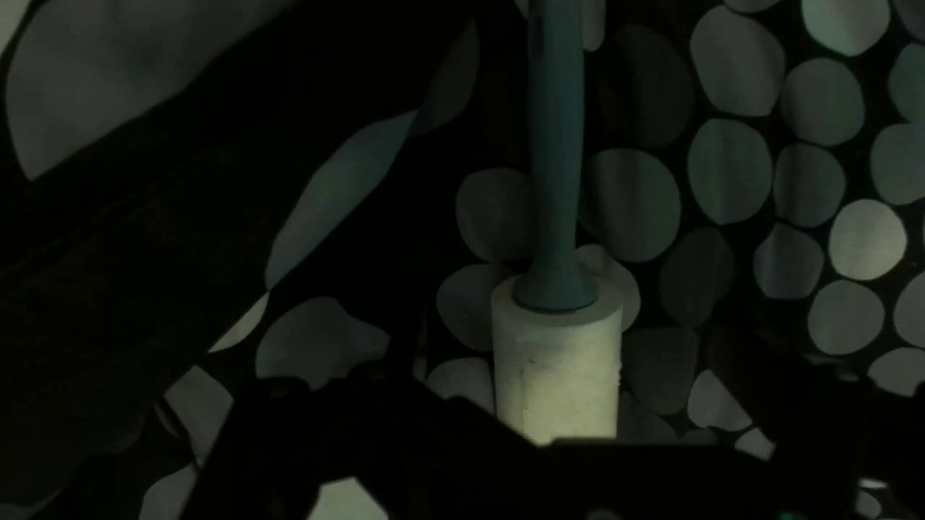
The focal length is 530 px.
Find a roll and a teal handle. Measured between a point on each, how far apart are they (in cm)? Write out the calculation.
Roll: at (557, 349), depth ≈ 23.4 cm
Teal handle: at (553, 289), depth ≈ 24.4 cm
Gap across the image ≈ 2.6 cm
Depth gap = 24.4 - 23.4 = 1.0 cm
Straight-line distance = √(gap across the image² + depth gap²) = √(2.6² + 1.0²) = 2.8 cm
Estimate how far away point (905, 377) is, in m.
0.294
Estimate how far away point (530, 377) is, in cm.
24.3
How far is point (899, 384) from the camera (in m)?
0.295
